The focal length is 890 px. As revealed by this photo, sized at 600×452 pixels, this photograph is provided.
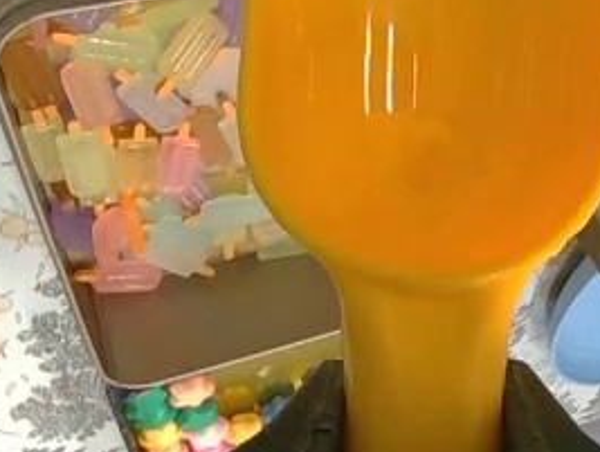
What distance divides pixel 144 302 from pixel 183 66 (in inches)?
4.60

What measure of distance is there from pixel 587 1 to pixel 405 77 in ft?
0.079

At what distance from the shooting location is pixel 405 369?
110 mm

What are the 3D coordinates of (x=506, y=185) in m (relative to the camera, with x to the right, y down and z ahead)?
(0.026, -0.005, 0.109)

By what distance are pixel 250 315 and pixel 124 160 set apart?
0.091m

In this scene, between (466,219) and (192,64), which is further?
(192,64)

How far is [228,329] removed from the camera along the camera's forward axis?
0.391 meters

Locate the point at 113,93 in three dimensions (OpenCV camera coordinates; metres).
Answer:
(-0.064, -0.046, 0.326)

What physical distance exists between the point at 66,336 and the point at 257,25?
13.63 inches

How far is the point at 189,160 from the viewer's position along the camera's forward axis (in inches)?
14.14

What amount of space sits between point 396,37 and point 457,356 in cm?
4.0

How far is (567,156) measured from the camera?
10.7 centimetres

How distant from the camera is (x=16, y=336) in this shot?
419 millimetres

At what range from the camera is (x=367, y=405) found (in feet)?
0.371

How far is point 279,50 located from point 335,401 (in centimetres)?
4.6

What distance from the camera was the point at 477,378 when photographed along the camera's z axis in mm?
110

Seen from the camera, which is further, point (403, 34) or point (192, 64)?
point (192, 64)

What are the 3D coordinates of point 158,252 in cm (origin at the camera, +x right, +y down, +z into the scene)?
(-5.9, 1.2, 38.8)

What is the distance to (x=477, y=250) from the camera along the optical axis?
0.107 metres

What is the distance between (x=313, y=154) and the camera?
10.9cm
